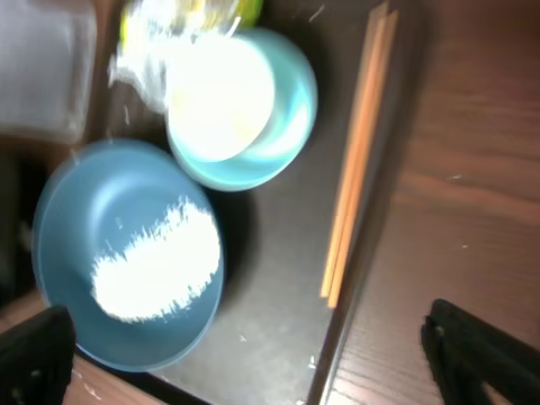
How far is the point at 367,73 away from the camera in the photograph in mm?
298

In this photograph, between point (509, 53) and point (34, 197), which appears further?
point (34, 197)

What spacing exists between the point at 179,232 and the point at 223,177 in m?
0.087

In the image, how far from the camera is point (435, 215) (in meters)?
0.293

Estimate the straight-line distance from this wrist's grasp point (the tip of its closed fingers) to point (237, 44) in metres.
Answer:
0.212

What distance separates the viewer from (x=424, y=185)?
11.60 inches

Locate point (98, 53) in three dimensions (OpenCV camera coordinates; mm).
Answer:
(-182, -158, 371)

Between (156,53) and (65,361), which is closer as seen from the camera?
(65,361)

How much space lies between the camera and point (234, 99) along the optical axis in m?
0.256

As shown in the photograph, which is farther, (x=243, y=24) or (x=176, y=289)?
(x=176, y=289)

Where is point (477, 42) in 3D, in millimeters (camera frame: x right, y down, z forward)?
(154, -119, 280)

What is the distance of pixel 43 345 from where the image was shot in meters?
0.079

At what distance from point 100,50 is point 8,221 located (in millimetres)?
234

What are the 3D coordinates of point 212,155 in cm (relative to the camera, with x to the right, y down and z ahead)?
(-4.3, -3.5, 26.8)

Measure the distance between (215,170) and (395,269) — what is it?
6.58 inches

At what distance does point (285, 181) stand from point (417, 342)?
16.9cm

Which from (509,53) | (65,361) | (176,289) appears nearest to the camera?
(65,361)

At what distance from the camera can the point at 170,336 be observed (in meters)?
0.348

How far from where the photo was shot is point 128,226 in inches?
14.37

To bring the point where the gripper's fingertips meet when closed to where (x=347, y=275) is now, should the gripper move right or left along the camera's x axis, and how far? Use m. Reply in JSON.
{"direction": "right", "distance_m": 0.071}

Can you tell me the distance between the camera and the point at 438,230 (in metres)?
0.293

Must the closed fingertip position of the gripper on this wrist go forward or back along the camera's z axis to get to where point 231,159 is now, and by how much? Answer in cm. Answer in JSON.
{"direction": "forward", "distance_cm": 20.4}

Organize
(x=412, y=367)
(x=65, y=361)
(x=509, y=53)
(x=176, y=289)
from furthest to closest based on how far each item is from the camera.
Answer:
(x=176, y=289) → (x=412, y=367) → (x=509, y=53) → (x=65, y=361)

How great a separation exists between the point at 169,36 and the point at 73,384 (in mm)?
391

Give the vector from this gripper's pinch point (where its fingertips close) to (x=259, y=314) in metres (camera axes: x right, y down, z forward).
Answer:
(-0.003, 0.068, 0.239)

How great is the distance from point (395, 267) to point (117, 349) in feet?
0.881

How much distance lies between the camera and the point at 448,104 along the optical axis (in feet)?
0.943
